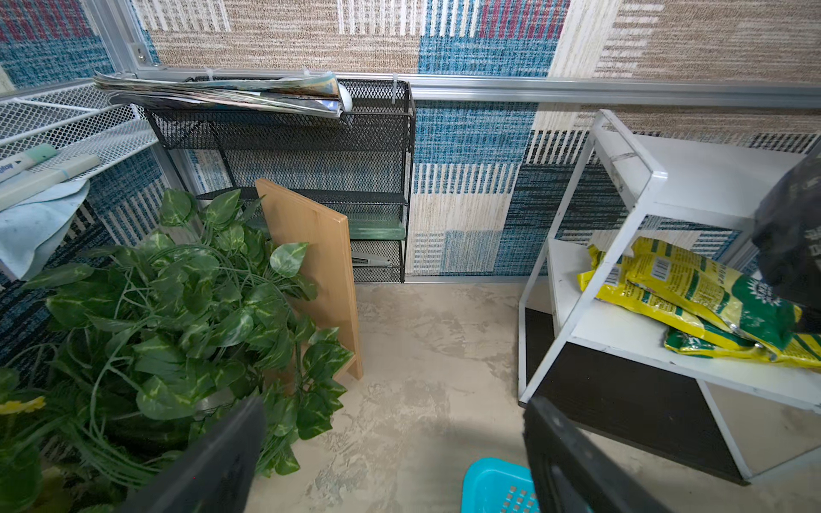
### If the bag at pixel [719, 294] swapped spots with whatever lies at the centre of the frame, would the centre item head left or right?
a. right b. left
a

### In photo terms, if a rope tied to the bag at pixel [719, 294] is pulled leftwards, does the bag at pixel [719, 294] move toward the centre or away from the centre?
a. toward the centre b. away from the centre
a

